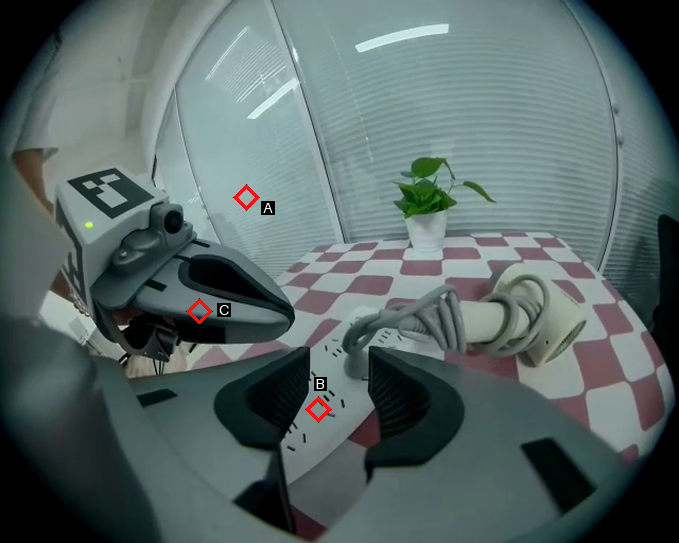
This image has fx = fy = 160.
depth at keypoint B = 10.9cm.
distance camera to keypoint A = 74.7cm.
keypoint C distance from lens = 7.6cm.
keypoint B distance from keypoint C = 12.0cm.
